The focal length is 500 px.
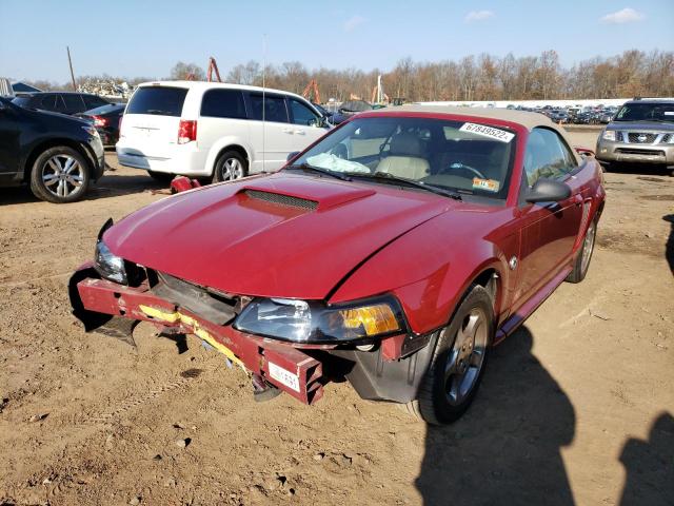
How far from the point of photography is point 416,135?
3477 millimetres

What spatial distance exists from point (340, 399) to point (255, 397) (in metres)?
0.68

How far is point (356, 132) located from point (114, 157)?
11.2 m

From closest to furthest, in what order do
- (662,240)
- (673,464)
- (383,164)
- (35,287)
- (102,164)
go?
(673,464), (383,164), (35,287), (662,240), (102,164)

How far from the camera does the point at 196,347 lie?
11.0ft

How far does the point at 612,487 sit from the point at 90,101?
17372mm

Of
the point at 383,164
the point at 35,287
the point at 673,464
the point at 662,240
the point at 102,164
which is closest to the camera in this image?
the point at 673,464

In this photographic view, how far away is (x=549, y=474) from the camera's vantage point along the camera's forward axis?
7.76ft

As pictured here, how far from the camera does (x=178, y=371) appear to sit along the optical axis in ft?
10.1

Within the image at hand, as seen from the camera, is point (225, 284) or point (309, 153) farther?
point (309, 153)

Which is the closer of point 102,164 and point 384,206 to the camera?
point 384,206

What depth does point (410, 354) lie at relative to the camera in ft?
7.16

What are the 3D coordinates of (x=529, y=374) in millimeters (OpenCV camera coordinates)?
(1236, 782, 3229)

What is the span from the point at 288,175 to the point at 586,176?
106 inches

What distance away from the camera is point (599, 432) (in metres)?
2.68

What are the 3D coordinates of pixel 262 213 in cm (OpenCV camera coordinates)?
(-40, -21, 268)

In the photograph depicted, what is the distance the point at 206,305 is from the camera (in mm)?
2354

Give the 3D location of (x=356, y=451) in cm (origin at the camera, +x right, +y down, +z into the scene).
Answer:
(10, 98, 247)

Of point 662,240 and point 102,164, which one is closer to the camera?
point 662,240

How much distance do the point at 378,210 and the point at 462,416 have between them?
1.22 m

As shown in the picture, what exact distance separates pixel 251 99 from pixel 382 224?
693 centimetres

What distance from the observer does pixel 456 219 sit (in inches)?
105

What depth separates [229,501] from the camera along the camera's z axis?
2129mm
